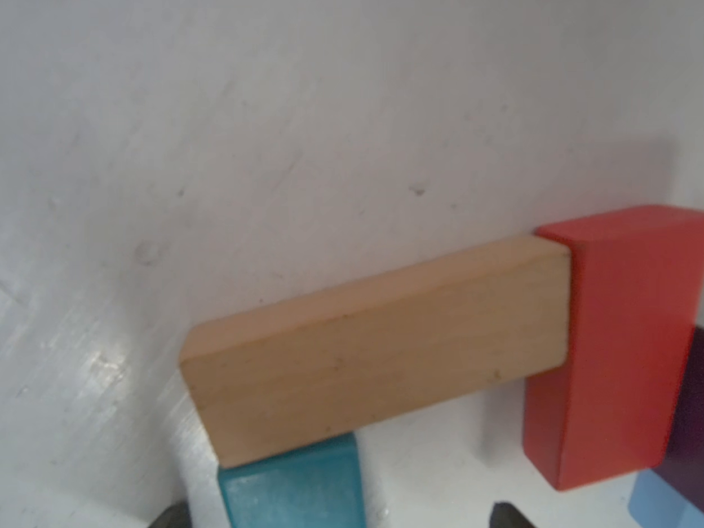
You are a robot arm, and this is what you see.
[request] Exercise: find the lateral displacement from the fingertips to the light blue rectangular block at x=677, y=524. Answer in cm. Roughly is fine.
[reply] Right by 11 centimeters.
[request] How much up or down, in end-effector terms, separates the jaws' aim from the red rectangular block at x=598, y=404? Answer in cm. Roughly is fine.
[reply] Up by 3 centimeters.
[request] Tell me which way, left or right, the TCP should go for the red rectangular block at x=598, y=404.
[reply] Right.
[request] Sideways and up-down adjustment to point the claw at the plain tan wooden block at x=301, y=369? Answer in cm. Roughly is fine.
[reply] Left by 0 centimeters, up by 4 centimeters.
